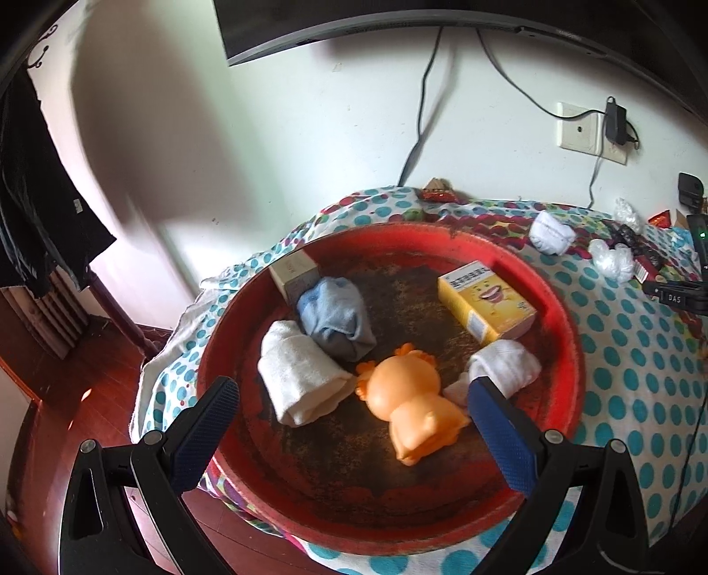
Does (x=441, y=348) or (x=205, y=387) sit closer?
(x=205, y=387)

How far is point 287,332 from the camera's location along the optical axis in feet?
0.668

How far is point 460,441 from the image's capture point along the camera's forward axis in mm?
166

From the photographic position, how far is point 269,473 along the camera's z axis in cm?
16.7

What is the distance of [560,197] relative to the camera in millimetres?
377

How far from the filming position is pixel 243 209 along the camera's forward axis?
0.559 meters

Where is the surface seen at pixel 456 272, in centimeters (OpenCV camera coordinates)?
(10.1, -2.8, 25.1)

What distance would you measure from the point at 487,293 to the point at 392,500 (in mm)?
186

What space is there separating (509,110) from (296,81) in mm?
359

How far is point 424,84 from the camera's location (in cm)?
30.1

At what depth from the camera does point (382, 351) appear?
237 mm

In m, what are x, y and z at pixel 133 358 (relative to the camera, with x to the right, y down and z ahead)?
(-1.197, 0.316, 1.111)

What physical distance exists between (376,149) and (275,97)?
0.210 meters

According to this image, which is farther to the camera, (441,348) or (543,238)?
(543,238)

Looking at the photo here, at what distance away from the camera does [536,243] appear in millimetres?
293

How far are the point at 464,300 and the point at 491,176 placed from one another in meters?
0.316

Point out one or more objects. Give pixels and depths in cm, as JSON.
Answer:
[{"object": "round red tray", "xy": [571, 350], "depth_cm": 15.8}, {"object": "orange toy duck", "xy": [407, 398], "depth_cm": 16.0}, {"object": "white rolled towel", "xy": [297, 376], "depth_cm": 17.6}, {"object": "white sock", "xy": [509, 365], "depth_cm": 15.7}, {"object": "beige box", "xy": [294, 272], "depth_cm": 26.9}, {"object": "yellow box", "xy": [485, 301], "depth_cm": 21.8}]

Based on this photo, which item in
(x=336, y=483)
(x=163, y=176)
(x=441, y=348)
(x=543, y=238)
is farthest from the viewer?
(x=163, y=176)
